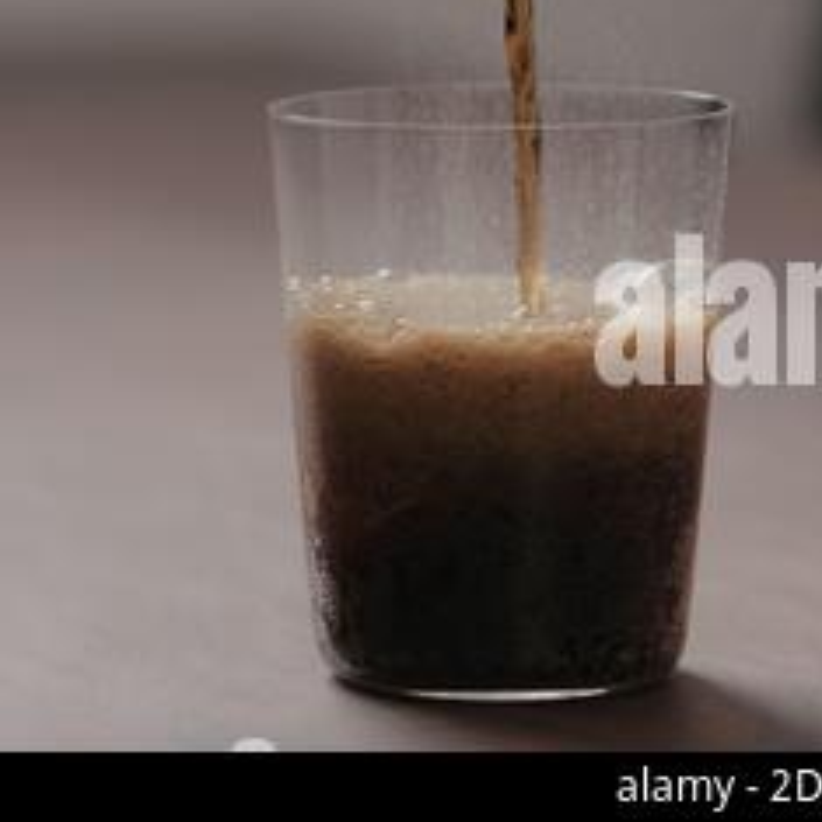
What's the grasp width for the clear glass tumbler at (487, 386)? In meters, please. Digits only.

0.068

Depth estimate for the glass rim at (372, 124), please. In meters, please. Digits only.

0.811

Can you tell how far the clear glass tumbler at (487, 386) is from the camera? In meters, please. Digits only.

0.811

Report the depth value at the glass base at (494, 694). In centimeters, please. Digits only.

81.9

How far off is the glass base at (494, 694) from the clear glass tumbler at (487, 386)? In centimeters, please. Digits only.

5.3

